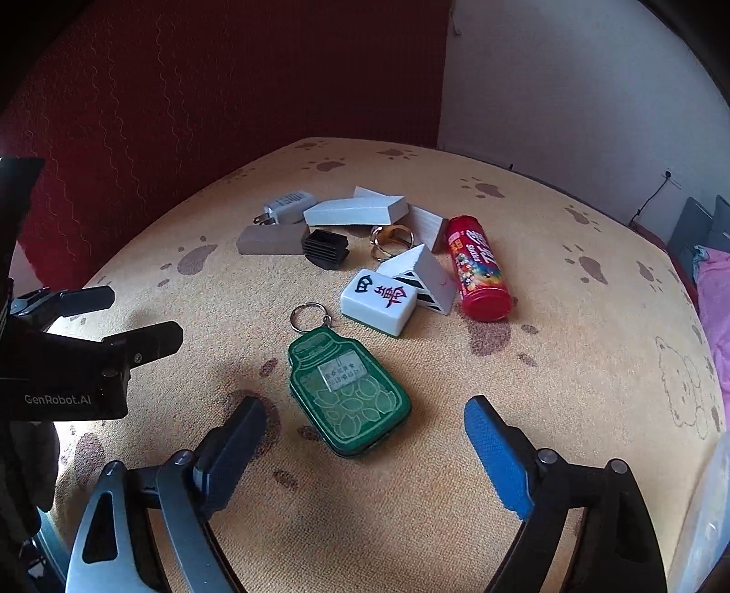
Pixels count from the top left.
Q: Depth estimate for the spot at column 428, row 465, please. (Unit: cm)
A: 12.0 cm
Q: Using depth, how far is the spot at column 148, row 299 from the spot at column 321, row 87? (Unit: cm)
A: 57.1 cm
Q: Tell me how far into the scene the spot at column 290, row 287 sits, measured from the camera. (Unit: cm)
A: 19.4 cm
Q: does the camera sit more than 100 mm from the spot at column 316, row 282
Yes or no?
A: yes
